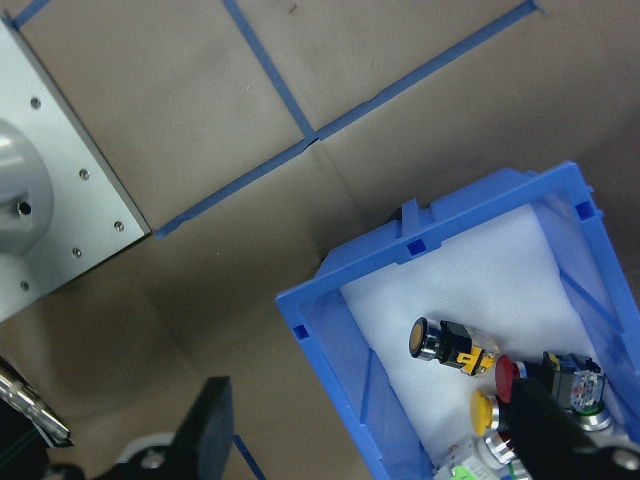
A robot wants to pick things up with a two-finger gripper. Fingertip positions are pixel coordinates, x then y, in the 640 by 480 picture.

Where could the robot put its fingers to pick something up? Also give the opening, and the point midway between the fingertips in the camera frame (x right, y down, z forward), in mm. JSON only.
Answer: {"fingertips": [[438, 369], [467, 309]], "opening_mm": 62, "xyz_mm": [112, 87, 404]}

